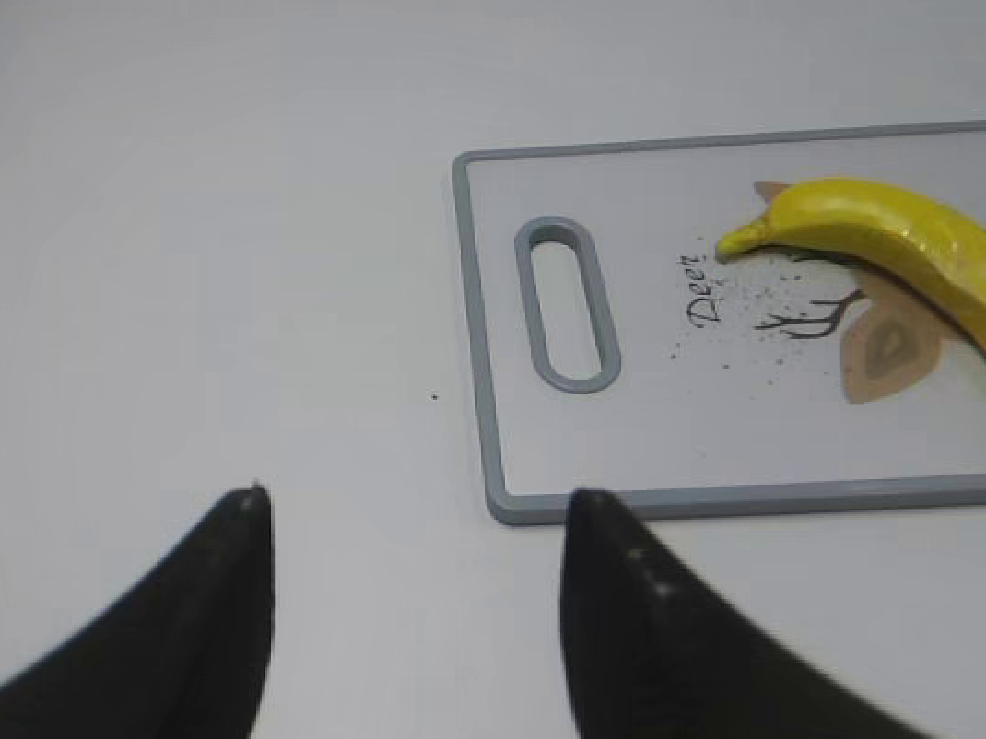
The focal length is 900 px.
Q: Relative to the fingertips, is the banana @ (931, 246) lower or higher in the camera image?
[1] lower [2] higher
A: [2] higher
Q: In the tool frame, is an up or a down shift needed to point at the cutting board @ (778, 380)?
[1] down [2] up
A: [1] down
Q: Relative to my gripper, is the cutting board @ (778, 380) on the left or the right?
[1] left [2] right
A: [2] right
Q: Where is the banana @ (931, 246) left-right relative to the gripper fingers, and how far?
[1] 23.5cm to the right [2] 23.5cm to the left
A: [1] 23.5cm to the right
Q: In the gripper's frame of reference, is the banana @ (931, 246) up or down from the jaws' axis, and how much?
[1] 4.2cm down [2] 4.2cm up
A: [1] 4.2cm down
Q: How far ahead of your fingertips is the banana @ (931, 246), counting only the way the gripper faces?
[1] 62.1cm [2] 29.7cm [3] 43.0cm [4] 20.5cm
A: [2] 29.7cm
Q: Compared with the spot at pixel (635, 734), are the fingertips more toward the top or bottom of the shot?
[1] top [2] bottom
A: [1] top
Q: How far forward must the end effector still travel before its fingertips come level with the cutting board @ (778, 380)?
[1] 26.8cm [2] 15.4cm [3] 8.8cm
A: [1] 26.8cm
